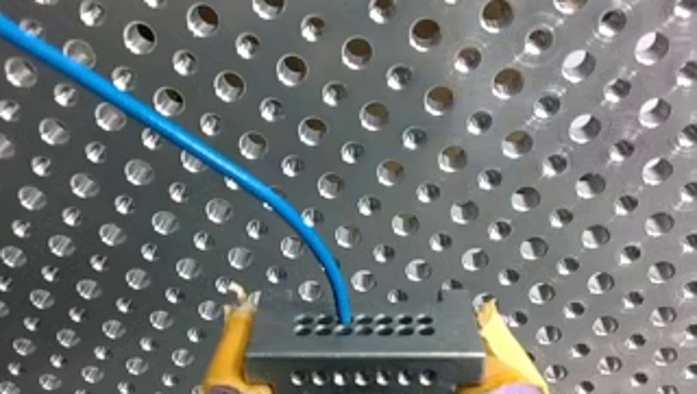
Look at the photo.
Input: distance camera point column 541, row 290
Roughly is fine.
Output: Roughly 23 centimetres
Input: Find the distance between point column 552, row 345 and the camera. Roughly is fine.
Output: Roughly 24 centimetres
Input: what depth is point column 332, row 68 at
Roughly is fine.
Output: Roughly 20 centimetres
